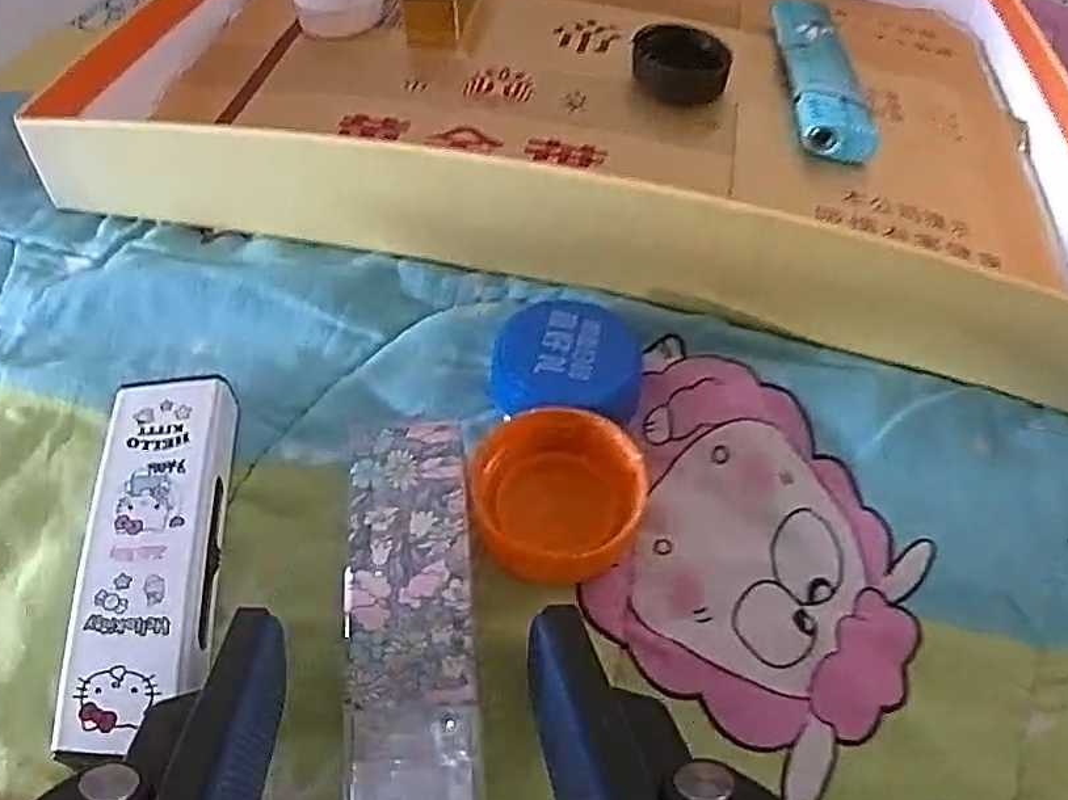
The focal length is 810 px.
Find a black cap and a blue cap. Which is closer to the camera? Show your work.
Black cap: pixel (680, 63), depth ≈ 21.8 cm
Blue cap: pixel (566, 358), depth ≈ 15.0 cm
Comparison: 15.0 < 21.8
Closer: blue cap
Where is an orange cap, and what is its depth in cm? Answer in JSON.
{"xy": [559, 493], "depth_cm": 14.2}
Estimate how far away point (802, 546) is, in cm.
13.6
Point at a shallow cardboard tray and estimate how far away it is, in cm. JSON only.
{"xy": [553, 188], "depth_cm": 15.5}
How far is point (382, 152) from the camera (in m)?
0.163
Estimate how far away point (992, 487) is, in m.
0.138
